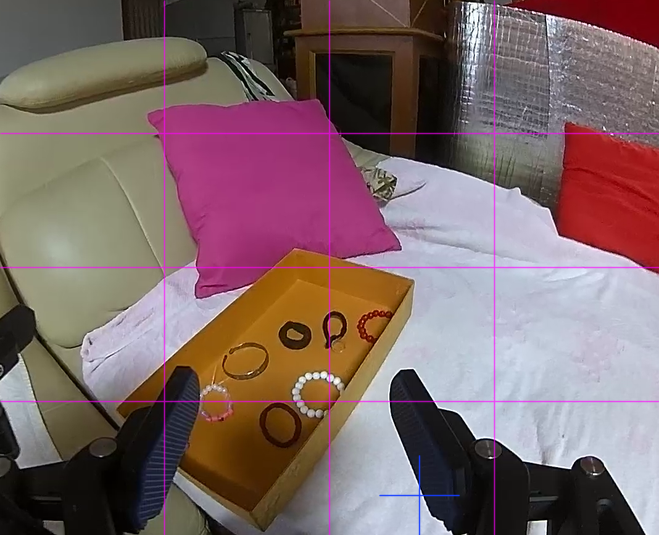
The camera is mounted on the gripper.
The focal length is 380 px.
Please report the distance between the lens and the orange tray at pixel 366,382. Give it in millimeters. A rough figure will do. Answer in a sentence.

Its depth is about 421 millimeters.

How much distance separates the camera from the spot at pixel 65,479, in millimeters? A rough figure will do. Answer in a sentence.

I'd say 62 millimeters.

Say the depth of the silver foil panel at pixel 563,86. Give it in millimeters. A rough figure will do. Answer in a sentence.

I'd say 884 millimeters.

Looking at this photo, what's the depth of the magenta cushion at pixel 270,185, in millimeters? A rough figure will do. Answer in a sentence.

I'd estimate 625 millimeters.

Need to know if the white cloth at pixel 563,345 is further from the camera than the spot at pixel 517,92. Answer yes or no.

No.

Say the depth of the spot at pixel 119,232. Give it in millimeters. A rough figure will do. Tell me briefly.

Approximately 565 millimeters.

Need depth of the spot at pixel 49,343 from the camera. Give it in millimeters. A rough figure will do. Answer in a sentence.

The camera is 536 millimeters from the spot at pixel 49,343.

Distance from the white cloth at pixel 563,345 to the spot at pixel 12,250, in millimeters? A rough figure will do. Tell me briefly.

Straight line: 891 millimeters.

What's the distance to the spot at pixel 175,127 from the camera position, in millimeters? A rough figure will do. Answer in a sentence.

It's about 615 millimeters away.

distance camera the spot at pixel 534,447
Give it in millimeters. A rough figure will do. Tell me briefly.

Approximately 348 millimeters.

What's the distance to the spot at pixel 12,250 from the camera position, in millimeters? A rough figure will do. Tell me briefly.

Around 472 millimeters.

